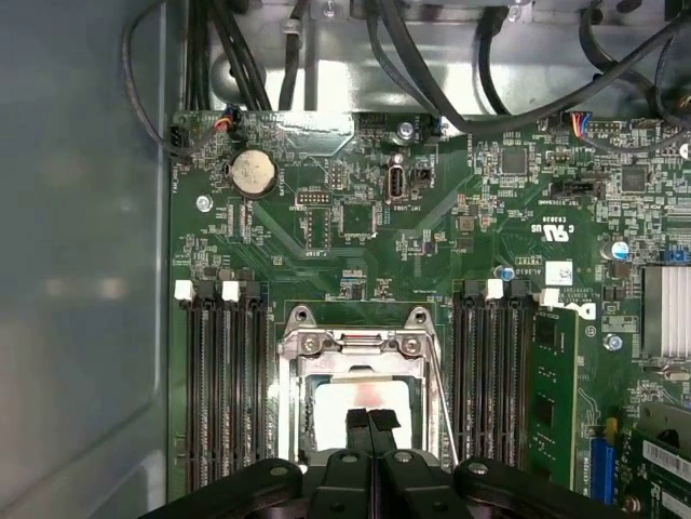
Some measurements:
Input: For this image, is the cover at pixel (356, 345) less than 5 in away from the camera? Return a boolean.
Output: False
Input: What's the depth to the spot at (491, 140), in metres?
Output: Around 0.20 m.
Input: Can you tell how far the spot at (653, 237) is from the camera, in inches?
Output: Around 8 in.
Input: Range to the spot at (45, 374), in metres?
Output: Around 0.12 m.
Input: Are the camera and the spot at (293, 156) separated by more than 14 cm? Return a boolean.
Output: True
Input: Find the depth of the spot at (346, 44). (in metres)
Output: Around 0.22 m.
